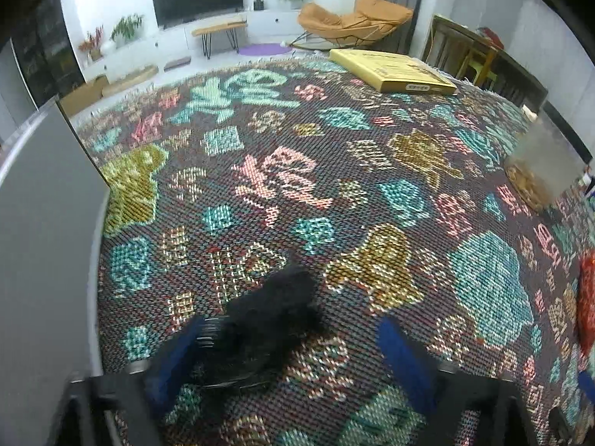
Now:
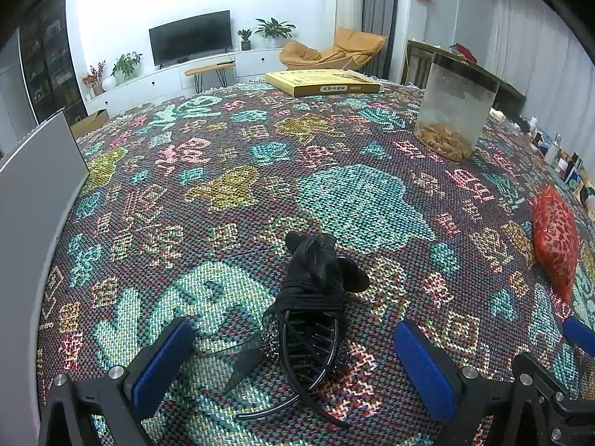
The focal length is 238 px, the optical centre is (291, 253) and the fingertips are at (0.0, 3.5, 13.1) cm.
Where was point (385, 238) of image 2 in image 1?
[510, 330]
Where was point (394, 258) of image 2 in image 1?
[513, 349]
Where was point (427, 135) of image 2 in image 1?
[519, 179]
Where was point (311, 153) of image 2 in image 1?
[446, 207]
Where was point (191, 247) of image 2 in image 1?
[363, 369]
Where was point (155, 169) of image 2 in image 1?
[242, 208]
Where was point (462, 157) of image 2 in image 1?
[543, 209]
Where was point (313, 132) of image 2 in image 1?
[435, 168]
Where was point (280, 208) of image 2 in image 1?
[443, 305]
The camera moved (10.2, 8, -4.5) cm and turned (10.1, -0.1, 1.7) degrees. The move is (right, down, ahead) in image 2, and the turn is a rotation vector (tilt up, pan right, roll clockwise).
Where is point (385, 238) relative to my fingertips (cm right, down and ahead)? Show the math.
Same point in image 1: (510, 330)
Lens distortion: too large to triangulate
Estimated depth ≈ 14.5 cm
Right of the camera ≈ 6.0 cm
Down from the camera ≈ -0.9 cm
Offset = (right, down, depth) − fingertips = (6.0, -0.9, 14.5) − (0.0, 3.5, 13.1) = (6.0, -4.4, 1.4) cm
Would the fingertips close on that exact spot? no
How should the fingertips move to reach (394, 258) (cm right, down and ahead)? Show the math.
Same point in image 1: (513, 349)
Lens distortion: too large to triangulate
Estimated depth ≈ 13.6 cm
Right of the camera ≈ 6.3 cm
Down from the camera ≈ 0.3 cm
Offset = (right, down, depth) − fingertips = (6.3, 0.3, 13.6) − (0.0, 3.5, 13.1) = (6.3, -3.2, 0.5) cm
Would the fingertips close on that exact spot? no
